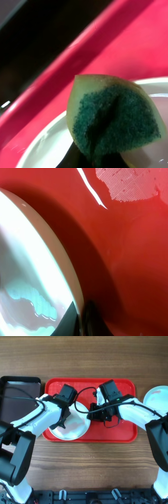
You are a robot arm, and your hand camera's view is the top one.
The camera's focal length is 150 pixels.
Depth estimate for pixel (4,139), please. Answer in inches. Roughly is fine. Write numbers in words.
four inches
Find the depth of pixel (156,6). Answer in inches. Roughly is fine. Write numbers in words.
four inches
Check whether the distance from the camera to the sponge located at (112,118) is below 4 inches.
yes
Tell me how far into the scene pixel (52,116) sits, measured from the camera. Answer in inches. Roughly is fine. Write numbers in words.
four inches
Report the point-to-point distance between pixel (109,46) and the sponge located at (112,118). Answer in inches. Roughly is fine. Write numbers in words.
two inches
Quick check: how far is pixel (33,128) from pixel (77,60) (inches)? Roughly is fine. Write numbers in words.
two inches
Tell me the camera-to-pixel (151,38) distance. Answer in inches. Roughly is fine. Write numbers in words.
four inches
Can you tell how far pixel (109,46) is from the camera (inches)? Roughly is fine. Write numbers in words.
four inches
